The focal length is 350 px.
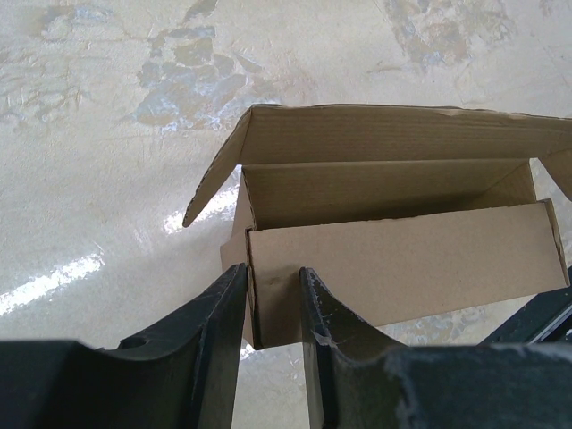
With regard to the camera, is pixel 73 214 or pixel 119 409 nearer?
pixel 119 409

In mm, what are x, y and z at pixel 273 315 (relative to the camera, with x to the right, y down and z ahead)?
(-7, 41, 146)

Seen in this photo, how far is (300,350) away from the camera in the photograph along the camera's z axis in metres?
0.236

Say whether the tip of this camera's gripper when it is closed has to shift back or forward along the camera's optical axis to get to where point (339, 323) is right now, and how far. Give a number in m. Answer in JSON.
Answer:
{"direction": "back", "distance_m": 0.061}

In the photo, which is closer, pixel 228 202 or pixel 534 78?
pixel 228 202

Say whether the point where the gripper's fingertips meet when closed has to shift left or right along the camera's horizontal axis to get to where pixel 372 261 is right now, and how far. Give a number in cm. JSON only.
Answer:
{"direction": "right", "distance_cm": 4.6}

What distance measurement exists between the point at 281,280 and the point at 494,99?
293mm

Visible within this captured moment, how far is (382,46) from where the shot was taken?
11.61 inches

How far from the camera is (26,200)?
0.672 feet

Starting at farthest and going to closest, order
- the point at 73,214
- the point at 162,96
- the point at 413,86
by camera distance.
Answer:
the point at 413,86 > the point at 162,96 > the point at 73,214

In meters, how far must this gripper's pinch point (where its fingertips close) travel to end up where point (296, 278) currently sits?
0.011

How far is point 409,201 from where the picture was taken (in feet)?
0.720

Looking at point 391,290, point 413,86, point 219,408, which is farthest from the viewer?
point 413,86

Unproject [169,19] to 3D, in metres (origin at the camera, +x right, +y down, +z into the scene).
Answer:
(-0.088, -0.142, 0.247)

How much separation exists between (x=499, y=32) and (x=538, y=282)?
0.894 ft

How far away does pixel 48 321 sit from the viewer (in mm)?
198

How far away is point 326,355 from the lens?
2.54 inches

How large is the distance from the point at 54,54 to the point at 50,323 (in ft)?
0.551

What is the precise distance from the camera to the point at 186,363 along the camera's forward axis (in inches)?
2.46

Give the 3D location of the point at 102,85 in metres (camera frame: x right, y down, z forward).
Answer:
(-0.125, -0.087, 0.227)

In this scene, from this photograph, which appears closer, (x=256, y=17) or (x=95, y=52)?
(x=95, y=52)

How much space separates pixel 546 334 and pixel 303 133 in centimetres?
30.4

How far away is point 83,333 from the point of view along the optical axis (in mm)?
202

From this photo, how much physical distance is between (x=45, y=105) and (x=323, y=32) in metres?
0.207

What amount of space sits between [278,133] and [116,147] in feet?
0.481

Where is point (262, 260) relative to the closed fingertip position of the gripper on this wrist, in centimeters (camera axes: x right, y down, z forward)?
(-0.4, -0.6, 0.0)

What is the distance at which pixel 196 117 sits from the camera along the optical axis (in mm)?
241
